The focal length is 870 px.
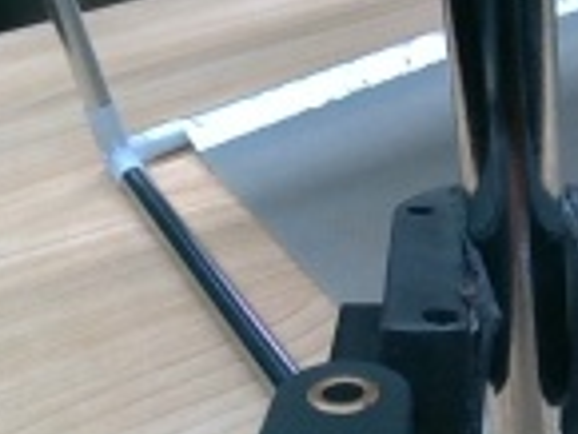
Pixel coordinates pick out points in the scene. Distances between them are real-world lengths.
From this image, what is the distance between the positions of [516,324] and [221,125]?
0.28 meters

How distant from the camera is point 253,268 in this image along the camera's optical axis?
10.98 inches

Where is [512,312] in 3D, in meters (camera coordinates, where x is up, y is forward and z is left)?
(-0.010, 0.092, -0.024)

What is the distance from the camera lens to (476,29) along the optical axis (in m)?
0.08

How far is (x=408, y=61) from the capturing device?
1.280ft

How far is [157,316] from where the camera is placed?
0.27m

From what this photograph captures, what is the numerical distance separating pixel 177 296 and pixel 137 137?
10.5 centimetres

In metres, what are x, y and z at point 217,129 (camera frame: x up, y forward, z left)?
(0.036, 0.364, 0.027)

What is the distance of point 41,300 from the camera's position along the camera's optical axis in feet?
0.94

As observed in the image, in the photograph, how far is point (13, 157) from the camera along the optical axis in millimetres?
380

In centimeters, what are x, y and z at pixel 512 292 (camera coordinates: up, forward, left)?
(-0.8, 9.1, -2.4)

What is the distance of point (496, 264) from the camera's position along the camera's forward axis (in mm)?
91

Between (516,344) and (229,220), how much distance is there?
0.22m

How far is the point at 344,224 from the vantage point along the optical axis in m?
0.29

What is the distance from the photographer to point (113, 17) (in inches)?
20.33
